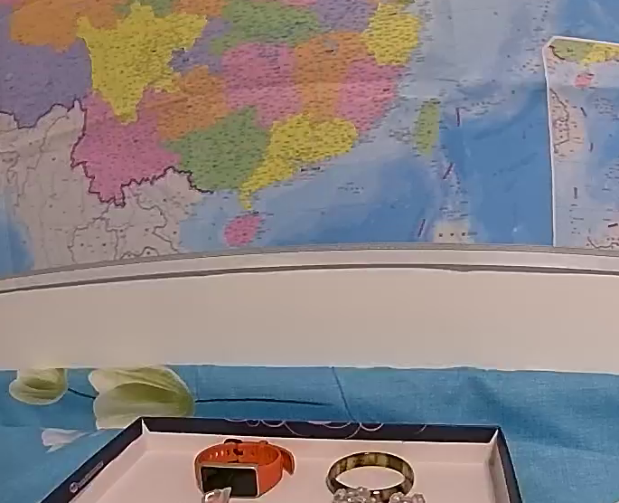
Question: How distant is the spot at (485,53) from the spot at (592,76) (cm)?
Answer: Approximately 9.6 centimeters

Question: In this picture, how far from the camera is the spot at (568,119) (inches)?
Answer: Approximately 17.5 inches

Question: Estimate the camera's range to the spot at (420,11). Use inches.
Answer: Approximately 18.0 inches

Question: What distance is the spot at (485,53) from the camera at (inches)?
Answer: Approximately 17.8 inches

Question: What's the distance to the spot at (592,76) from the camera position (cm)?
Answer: Approximately 43.4 centimeters

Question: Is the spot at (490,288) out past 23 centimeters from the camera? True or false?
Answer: True

